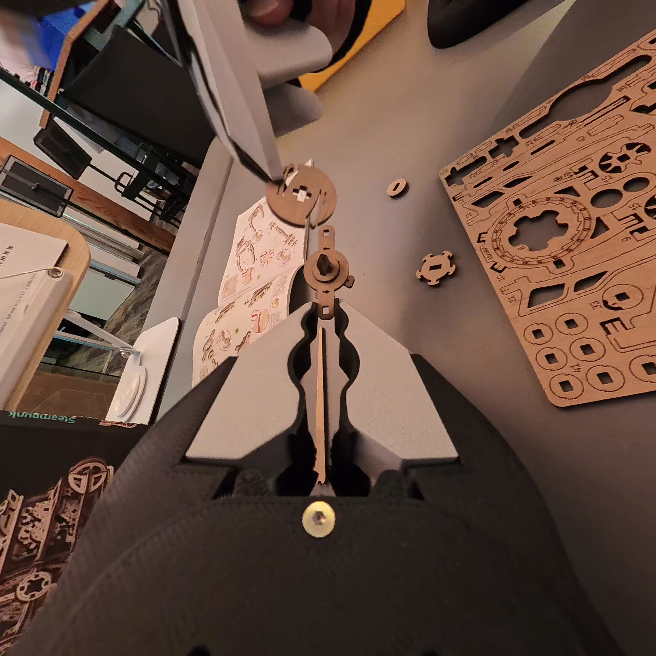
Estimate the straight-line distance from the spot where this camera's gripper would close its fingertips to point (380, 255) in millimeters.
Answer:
75

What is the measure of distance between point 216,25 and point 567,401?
0.20 meters

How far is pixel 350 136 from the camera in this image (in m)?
0.29

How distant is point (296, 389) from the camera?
0.269 feet

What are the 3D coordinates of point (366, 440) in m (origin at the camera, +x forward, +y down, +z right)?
(0.068, 0.028, 0.010)

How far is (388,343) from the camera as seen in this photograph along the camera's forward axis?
0.10m

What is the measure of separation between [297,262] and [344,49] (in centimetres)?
14.9

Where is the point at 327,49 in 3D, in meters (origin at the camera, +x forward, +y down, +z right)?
(0.127, -0.128, 0.000)

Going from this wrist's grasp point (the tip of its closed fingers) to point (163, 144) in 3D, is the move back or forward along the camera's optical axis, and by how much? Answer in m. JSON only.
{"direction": "forward", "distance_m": 0.607}

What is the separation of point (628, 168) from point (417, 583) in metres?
0.18

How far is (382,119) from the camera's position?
0.870ft

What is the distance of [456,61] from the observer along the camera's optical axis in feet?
0.75

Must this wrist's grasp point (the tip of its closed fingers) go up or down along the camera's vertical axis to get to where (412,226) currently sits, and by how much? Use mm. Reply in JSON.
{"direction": "up", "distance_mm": 57}

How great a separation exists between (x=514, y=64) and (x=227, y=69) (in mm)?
204

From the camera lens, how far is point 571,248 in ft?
0.42

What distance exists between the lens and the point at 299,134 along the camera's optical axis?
14.85 inches

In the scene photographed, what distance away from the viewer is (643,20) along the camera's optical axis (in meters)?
0.15

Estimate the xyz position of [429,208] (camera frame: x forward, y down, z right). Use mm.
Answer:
(190, -82, 70)

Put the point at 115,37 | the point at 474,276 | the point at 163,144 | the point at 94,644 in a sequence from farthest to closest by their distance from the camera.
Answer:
the point at 115,37
the point at 163,144
the point at 474,276
the point at 94,644

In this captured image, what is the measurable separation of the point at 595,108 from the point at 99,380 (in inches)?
114.77

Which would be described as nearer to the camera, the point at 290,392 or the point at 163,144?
the point at 290,392

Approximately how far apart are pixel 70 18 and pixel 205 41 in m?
2.55

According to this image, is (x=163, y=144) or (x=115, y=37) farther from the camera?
(x=115, y=37)

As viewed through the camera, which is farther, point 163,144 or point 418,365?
point 163,144

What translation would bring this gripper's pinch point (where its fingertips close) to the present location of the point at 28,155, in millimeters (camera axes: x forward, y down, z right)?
(1910, -1280, -2244)

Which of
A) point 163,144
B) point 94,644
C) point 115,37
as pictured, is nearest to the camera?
point 94,644

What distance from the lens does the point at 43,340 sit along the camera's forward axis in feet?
0.92
